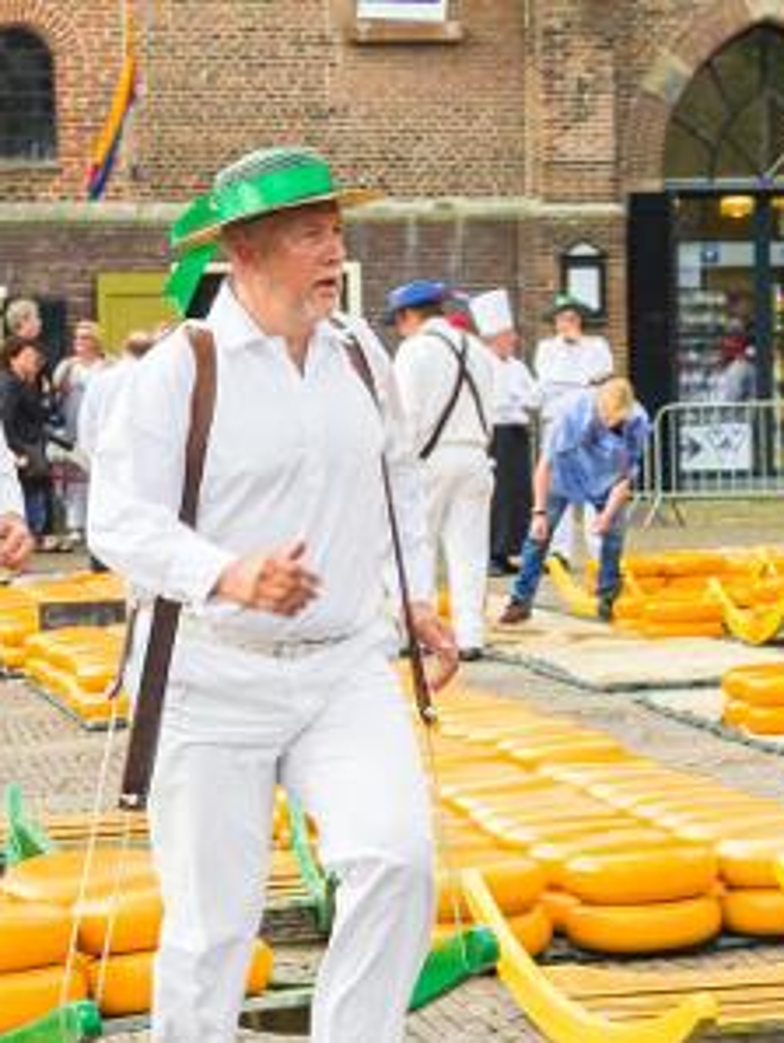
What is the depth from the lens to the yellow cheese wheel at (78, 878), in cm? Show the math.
Opposite edges: (0, 880), (155, 873)
Real size across the view ≈ 38.3 cm
Size in pixels = √((155 - 0)² + (880 - 873)²) = 155 px
Focal length ≈ 2670 px
Distance from the camera = focal length × real size / size in pixels = 2670 × 38.3 / 155 = 659.7 cm
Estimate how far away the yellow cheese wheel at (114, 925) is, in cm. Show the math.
Opposite edges: (78, 922), (160, 922)
Real size across the view ≈ 19.3 cm
Size in pixels = 160 - 78 = 82 px
Distance from the camera = focal length × real size / size in pixels = 2670 × 19.3 / 82 = 628.4 cm
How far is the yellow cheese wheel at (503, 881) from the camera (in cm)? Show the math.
Opposite edges: (437, 888), (548, 881)
Real size across the view ≈ 30.9 cm
Size in pixels = √((548 - 437)² + (888 - 881)²) = 111 px
Distance from the camera = focal length × real size / size in pixels = 2670 × 30.9 / 111 = 743.3 cm
